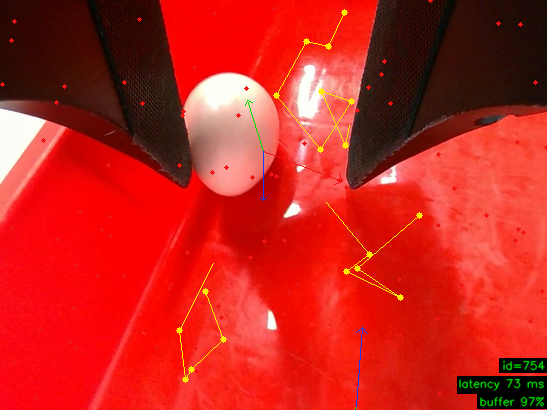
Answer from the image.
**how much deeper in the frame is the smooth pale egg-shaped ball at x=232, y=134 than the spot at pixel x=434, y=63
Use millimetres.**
67 mm.

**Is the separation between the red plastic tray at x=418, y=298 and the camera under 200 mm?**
yes

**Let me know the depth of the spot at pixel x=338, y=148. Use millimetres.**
170 mm, roughly.

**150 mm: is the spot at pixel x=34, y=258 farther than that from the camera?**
no

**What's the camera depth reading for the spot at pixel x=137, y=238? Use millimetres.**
Close to 154 mm.

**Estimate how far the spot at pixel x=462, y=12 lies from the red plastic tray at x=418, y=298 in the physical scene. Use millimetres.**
Estimated: 99 mm.

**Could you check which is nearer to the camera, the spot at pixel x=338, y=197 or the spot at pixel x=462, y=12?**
Looks like the spot at pixel x=462, y=12.

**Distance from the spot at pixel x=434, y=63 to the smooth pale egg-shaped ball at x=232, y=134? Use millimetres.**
Just about 86 mm.

